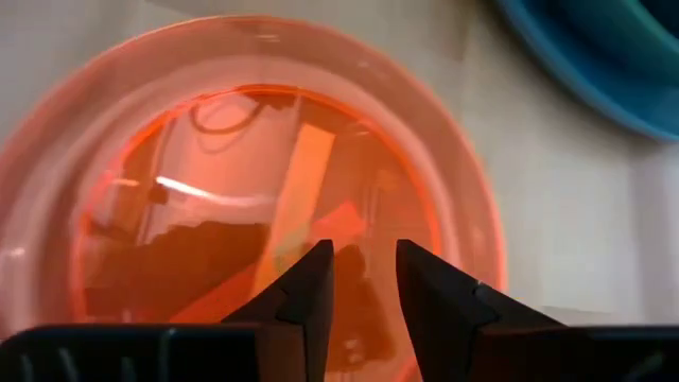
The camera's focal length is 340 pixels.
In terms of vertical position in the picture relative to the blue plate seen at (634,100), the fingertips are further down.
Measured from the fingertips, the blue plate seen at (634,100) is 0.160 m away.
